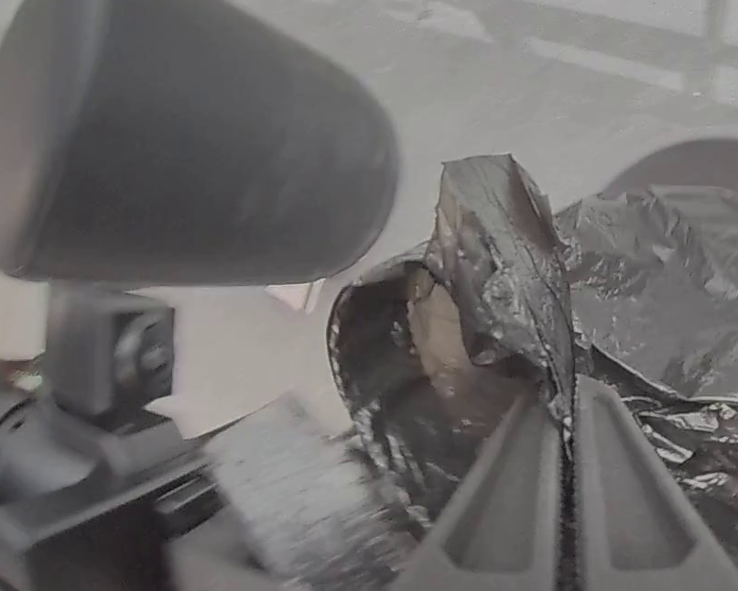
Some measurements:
Checking: how far is pixel (559, 119) from my camera right now?
I'd say 53.6 centimetres.

Checking: how far is pixel (510, 97) from my camera right now?
I'd say 57.7 centimetres.

Checking: how far is pixel (631, 27) from my camera right now?
I'd say 46.4 centimetres.

Checking: how far is pixel (276, 138) from my camera right now?
I'd say 45.6 centimetres.

Checking: how far is pixel (517, 213) from my camera right now?
I'd say 8.6 centimetres.

Checking: how far is pixel (428, 40) from my camera right now?
I'd say 65.3 centimetres.

